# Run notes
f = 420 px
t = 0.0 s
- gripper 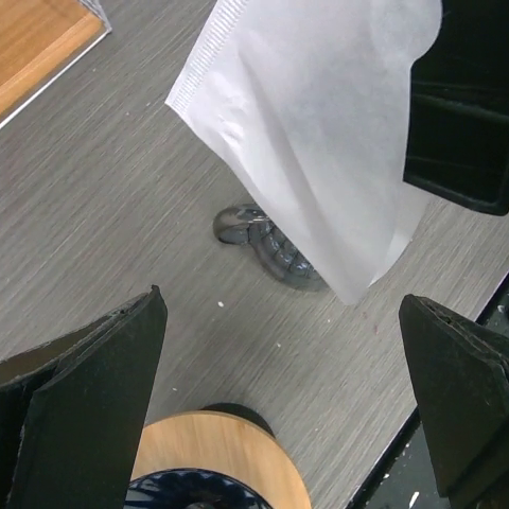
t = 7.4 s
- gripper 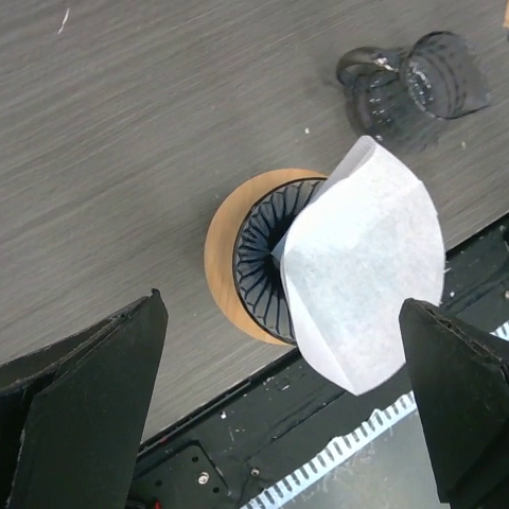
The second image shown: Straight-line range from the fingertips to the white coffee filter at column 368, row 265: 7.1 cm.
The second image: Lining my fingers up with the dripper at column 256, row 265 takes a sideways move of 1.7 cm to the left.
